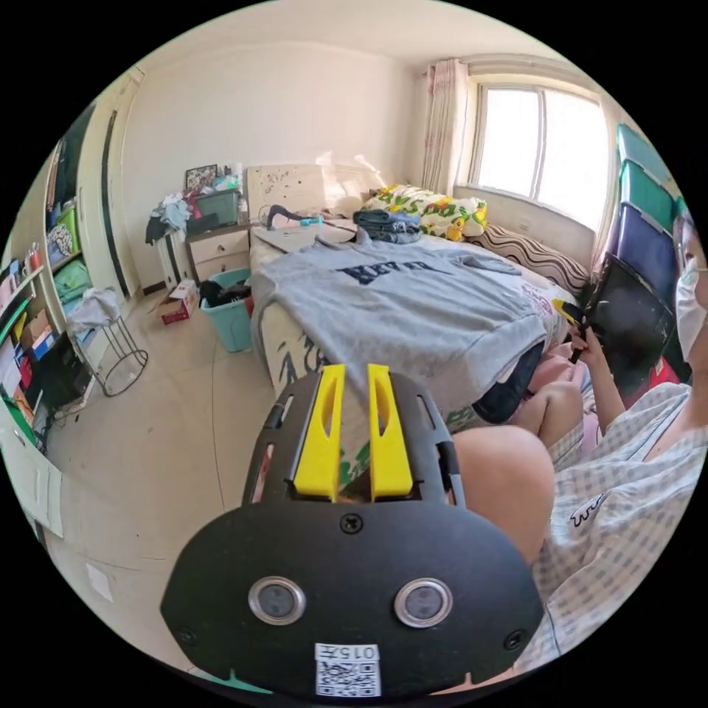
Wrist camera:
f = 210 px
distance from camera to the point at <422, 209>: 61.0 inches
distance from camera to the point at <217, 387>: 36.8 inches
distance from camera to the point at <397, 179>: 89.4 inches
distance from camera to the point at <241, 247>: 63.9 inches
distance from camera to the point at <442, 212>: 56.7 inches
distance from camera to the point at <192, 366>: 39.8 inches
